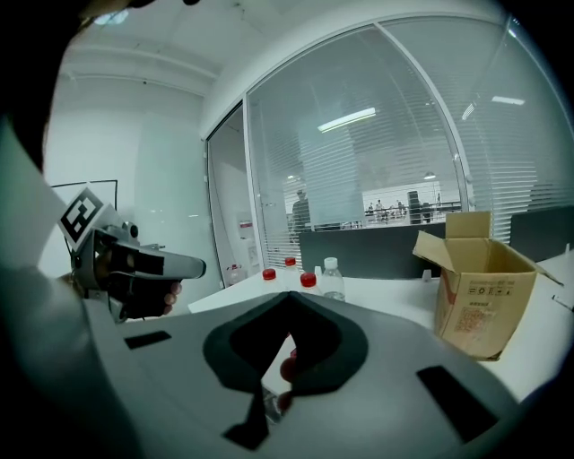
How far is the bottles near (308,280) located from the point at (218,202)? Around 205.1 cm.
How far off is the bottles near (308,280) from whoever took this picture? Around 25.6 cm.
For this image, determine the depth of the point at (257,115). Around 94.2 cm.
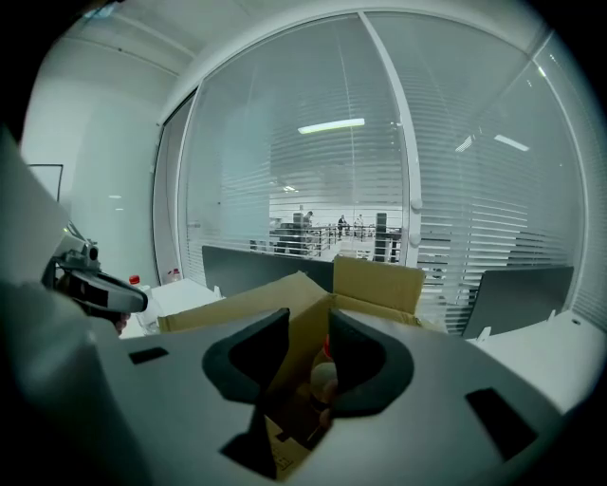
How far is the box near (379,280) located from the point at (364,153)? Around 38.0 cm.
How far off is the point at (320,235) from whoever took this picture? Around 48.6 cm.
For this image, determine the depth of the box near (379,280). Around 23.9 cm.
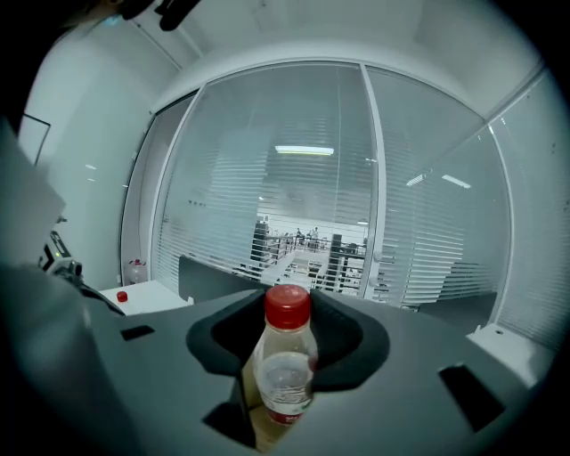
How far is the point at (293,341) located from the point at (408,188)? Around 64.3 cm.
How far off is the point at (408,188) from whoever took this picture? Around 42.7 cm.
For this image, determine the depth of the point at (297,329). Around 9.3 cm.
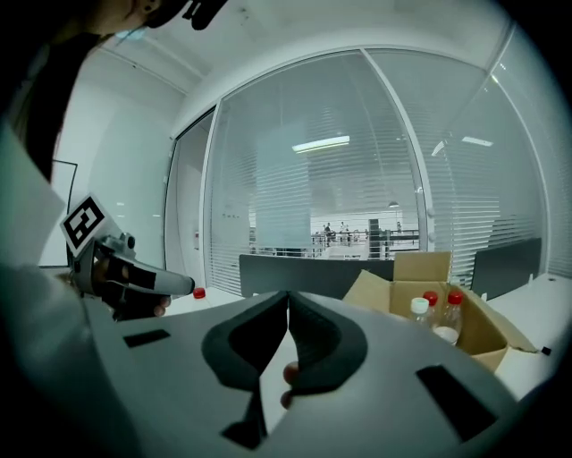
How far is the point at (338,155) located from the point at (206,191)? Around 89.4 cm.
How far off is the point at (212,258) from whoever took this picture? Around 87.7 cm.
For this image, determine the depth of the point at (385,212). Around 48.7 cm.
